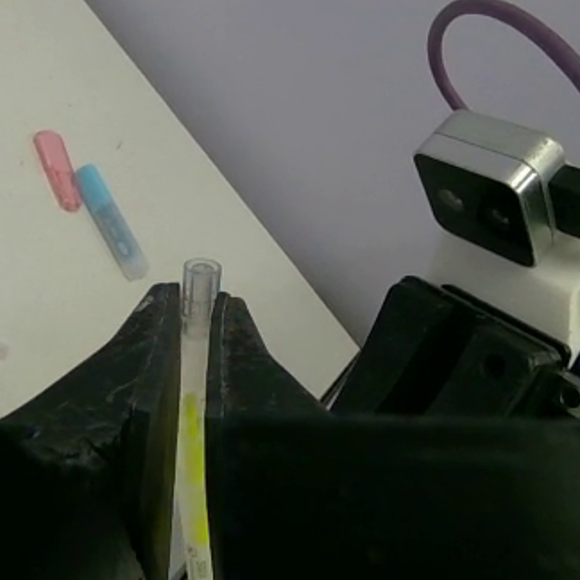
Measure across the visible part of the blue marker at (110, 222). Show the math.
True size ~ 11.7 cm
Opposite edges: (80, 167), (140, 276)
Apparent size = sqrt((140 - 80)**2 + (276 - 167)**2) = 124 px
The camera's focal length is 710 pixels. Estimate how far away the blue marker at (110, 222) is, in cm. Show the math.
Distance = focal length * true size / apparent size = 710 * 11.7 / 124 = 67.0 cm
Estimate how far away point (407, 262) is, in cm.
78.9
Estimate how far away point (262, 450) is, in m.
0.034
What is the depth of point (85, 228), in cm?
63.3
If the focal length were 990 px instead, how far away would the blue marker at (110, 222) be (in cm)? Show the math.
Distance = focal length * true size / apparent size = 990 * 11.7 / 124 = 93.4 cm
